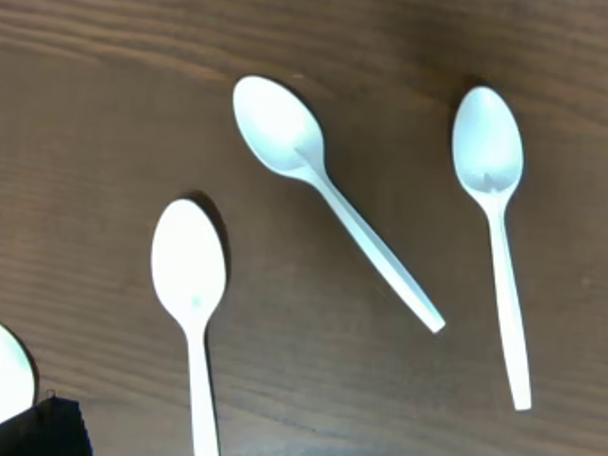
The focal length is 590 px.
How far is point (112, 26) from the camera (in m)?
0.342
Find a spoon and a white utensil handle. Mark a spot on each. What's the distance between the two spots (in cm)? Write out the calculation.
Spoon: at (486, 137), depth ≈ 31.2 cm
White utensil handle: at (375, 250), depth ≈ 31.1 cm
Difference across the image ≈ 8.5 cm
Depth difference = 31.2 - 31.1 = 0.1 cm
Distance = √(difference across the image² + depth difference²) = √(8.5² + 0.1²) = 8.5 cm
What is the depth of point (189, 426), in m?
0.298
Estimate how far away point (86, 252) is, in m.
0.315
